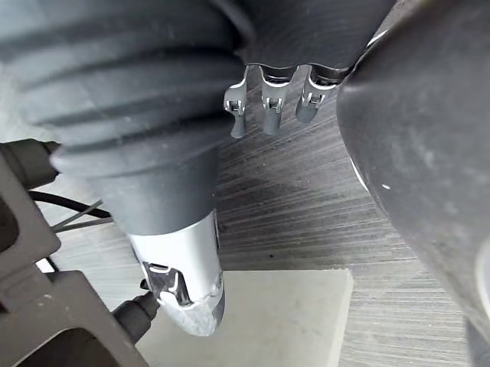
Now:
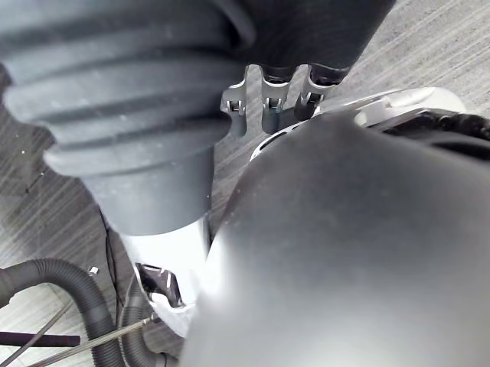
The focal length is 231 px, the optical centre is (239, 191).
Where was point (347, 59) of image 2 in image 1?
on the gripper
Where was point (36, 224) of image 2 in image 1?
hidden
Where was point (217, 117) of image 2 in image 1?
on the gripper
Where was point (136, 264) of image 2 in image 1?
on the gripper
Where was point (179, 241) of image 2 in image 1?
on the gripper
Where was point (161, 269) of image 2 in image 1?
on the gripper
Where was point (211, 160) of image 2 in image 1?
on the gripper
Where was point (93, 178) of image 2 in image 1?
on the gripper
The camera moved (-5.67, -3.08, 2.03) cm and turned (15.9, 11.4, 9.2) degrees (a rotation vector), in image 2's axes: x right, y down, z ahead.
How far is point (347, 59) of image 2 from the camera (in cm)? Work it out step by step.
In image 1: it moves with the camera, so can't triangulate
Depth ≈ 7.9 cm
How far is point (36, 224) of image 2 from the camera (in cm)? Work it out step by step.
In image 1: hidden, so can't triangulate
Depth ≈ 89.3 cm
